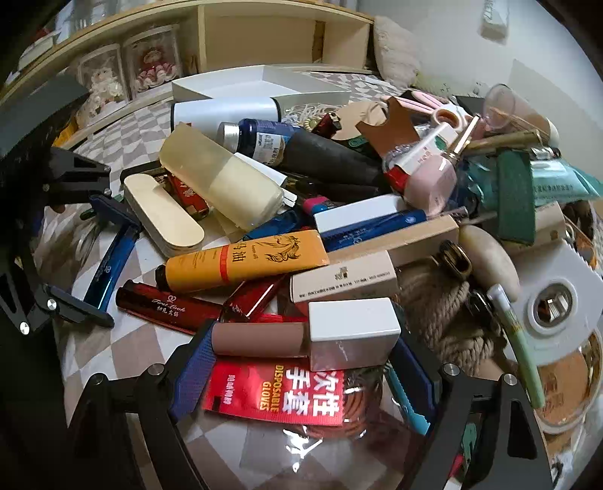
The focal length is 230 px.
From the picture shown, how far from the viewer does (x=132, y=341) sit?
0.109 meters

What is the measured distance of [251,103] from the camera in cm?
21.2

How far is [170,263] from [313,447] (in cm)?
13.1

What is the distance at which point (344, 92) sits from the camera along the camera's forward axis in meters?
0.348

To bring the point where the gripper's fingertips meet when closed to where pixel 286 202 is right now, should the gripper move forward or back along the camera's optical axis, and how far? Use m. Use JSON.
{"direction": "forward", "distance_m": 0.050}

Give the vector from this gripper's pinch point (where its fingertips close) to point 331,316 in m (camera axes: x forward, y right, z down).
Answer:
(-0.035, 0.010, -0.013)

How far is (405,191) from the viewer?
0.456 feet

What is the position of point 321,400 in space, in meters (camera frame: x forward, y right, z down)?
(0.092, 0.008, 0.064)

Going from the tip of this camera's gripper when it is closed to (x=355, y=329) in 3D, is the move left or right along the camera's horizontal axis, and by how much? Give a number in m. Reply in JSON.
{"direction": "right", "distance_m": 0.019}

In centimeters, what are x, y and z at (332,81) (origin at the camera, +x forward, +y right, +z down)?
(54.1, 8.4, -53.2)

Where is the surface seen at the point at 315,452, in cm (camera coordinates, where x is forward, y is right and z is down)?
(8.7, 0.6, 9.5)

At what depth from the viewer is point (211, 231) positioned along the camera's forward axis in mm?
178

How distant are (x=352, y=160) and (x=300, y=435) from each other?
19.4cm

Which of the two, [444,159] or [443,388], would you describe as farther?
[444,159]

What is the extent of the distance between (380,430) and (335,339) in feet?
0.204

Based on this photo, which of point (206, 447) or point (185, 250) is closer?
point (206, 447)

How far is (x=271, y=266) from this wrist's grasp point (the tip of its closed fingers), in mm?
38

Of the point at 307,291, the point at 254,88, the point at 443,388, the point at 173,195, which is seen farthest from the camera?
the point at 254,88

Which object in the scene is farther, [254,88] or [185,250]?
[254,88]

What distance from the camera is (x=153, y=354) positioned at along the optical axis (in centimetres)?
10.8

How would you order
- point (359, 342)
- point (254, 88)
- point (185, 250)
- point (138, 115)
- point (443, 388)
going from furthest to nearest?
point (254, 88)
point (138, 115)
point (185, 250)
point (359, 342)
point (443, 388)

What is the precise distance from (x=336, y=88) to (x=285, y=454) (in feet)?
1.748

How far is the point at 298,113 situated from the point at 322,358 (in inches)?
12.48

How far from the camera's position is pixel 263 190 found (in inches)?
6.18

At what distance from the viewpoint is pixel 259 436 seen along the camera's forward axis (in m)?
0.090

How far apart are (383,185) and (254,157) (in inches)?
4.67

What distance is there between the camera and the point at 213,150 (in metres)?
0.157
